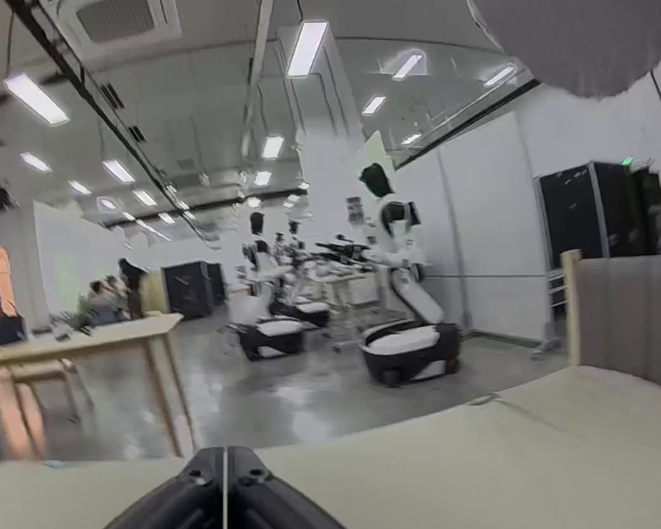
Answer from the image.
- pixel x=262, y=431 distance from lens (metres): 1.99
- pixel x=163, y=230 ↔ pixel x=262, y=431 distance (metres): 7.00
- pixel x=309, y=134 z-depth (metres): 6.05
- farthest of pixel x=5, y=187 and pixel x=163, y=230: pixel x=163, y=230
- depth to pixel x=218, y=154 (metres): 8.71
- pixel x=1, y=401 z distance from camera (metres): 2.55
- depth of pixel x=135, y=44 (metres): 2.66
